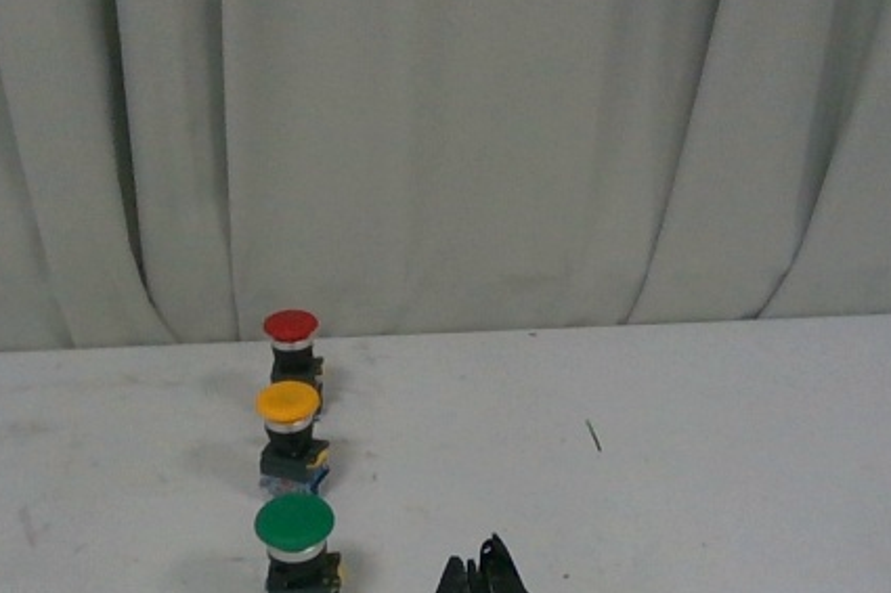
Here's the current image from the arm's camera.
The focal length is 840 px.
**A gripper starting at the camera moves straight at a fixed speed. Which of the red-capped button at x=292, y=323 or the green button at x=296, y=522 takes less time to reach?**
the green button

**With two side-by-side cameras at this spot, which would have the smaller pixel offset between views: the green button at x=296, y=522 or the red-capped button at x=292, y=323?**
the red-capped button

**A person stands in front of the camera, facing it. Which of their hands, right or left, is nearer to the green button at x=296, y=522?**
right

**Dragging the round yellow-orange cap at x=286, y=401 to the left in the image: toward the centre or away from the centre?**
away from the centre

